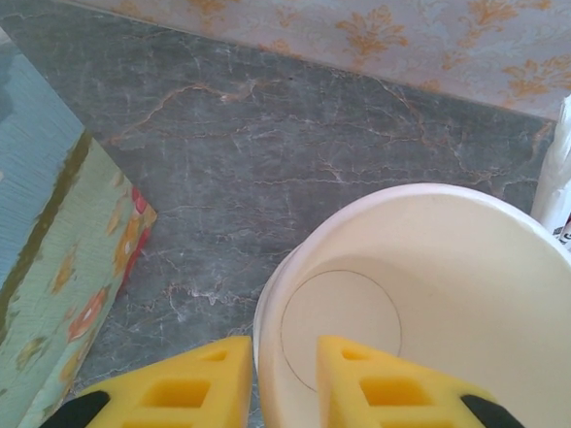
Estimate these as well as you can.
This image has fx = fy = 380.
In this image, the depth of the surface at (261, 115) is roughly 32.1 cm.
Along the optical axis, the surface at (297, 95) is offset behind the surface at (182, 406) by 25.7 cm.
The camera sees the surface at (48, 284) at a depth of 16.3 cm.
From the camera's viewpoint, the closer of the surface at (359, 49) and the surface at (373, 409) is the surface at (373, 409).
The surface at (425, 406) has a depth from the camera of 6.3 cm.
